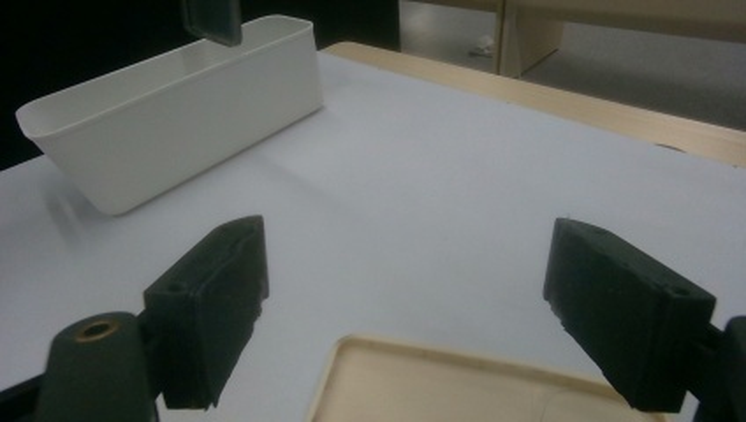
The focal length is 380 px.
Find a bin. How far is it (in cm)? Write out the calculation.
Location: (176, 113)
Edge pixels: (56, 164), (317, 69)
Size in the image = √((317 − 56)² + (164 − 69)²) = 278 px
Physical size ≈ 25.9 cm
Depth = focal length × physical size ÷ size in the image = 380 × 25.9 ÷ 278 = 35.4 cm
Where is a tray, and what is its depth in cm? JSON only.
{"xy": [440, 387], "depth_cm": 20.6}
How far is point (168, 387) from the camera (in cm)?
6.8
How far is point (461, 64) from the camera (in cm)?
218.1
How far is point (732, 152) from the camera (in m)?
0.344
